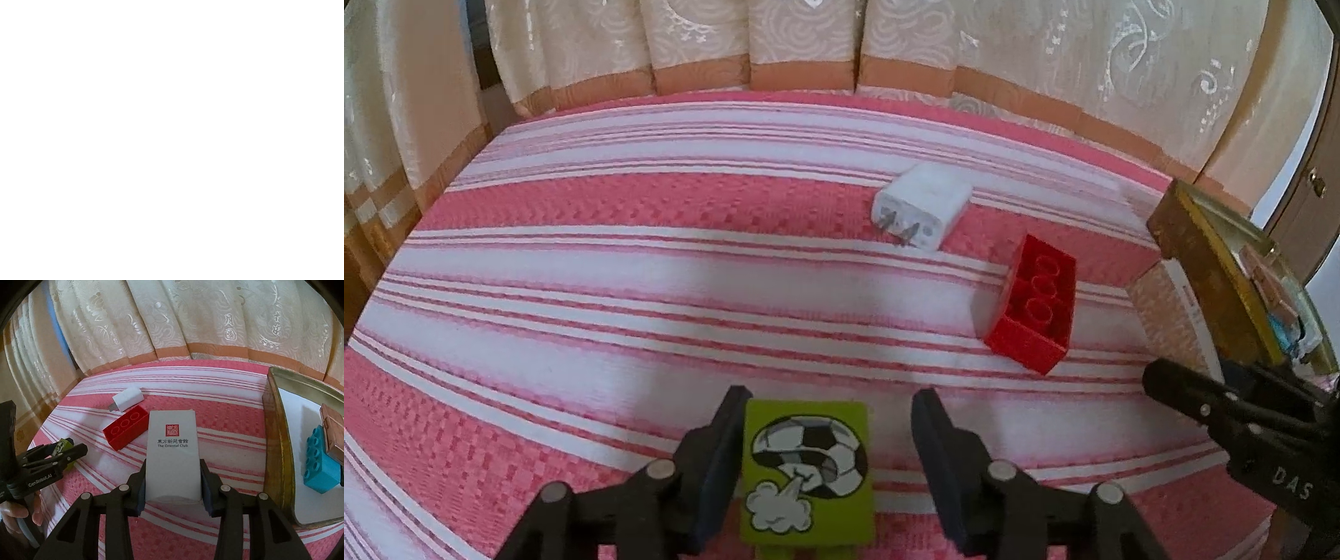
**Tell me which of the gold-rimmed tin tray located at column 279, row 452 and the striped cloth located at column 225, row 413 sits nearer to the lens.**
The gold-rimmed tin tray

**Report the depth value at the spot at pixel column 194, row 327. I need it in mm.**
About 251 mm

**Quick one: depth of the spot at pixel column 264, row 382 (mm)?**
About 195 mm

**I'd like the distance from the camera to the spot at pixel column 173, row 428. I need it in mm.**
About 107 mm

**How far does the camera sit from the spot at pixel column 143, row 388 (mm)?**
About 254 mm

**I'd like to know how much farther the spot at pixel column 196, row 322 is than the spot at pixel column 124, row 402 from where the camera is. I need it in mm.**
About 37 mm

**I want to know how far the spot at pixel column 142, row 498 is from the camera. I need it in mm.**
About 77 mm

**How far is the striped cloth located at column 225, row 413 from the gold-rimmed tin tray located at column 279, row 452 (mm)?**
About 97 mm

